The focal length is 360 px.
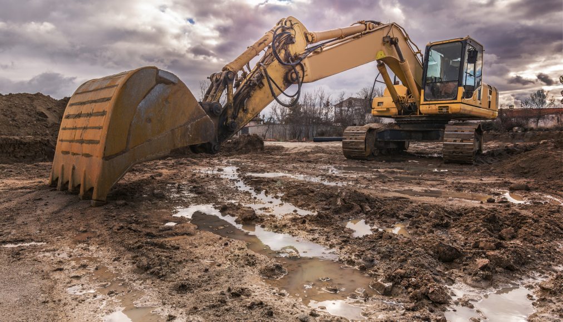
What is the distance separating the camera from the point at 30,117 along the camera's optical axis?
1162 centimetres

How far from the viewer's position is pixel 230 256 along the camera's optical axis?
3.01 metres

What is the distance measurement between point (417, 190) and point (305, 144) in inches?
448

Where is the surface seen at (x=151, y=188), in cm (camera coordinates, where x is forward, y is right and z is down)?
(577, -211, 45)

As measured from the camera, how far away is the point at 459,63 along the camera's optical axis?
9422 mm

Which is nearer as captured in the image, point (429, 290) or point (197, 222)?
point (429, 290)

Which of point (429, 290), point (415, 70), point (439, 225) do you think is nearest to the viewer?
point (429, 290)

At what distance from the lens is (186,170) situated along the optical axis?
8.12 meters

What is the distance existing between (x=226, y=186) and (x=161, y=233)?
2.58 metres

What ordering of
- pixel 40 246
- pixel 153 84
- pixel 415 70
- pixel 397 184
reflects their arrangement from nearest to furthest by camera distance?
pixel 40 246 → pixel 153 84 → pixel 397 184 → pixel 415 70

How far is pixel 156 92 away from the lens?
4.82 metres

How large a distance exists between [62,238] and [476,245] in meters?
3.91

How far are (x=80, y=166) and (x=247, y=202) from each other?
234 cm

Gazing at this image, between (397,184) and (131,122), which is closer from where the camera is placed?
(131,122)

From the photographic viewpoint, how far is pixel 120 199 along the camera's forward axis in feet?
16.0

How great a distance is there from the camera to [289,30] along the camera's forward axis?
7125 mm

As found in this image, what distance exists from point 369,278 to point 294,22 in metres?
5.91

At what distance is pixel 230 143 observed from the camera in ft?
49.0

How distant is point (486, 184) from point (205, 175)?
215 inches

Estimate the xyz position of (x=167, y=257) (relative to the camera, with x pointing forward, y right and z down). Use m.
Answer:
(2.93, -0.94, 0.80)

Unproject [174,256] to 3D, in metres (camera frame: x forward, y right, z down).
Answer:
(2.98, -0.89, 0.80)

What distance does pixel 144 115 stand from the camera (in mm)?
4680

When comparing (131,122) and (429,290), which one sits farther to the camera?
(131,122)
